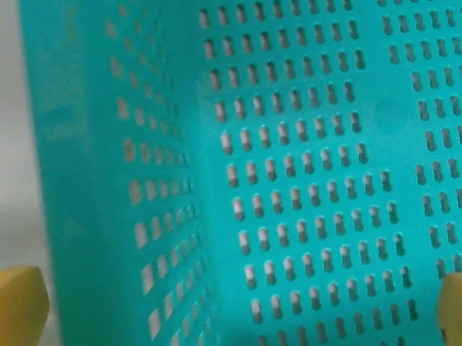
Question: how much to nudge the hand left or right for the teal basket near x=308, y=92
Report lengths in cm. Answer in JSON. Use signs: + is right.
Answer: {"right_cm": 3.1}

Question: How much up-down offset separates the teal basket from the TCP's approach line in the tool frame? Report lengths in cm. Answer in JSON. Positive means up.
Answer: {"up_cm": 0.4}

Question: Would the gripper still be short of the teal basket after advancing 30 cm in the direction it points? Answer in JSON.
Answer: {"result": false}

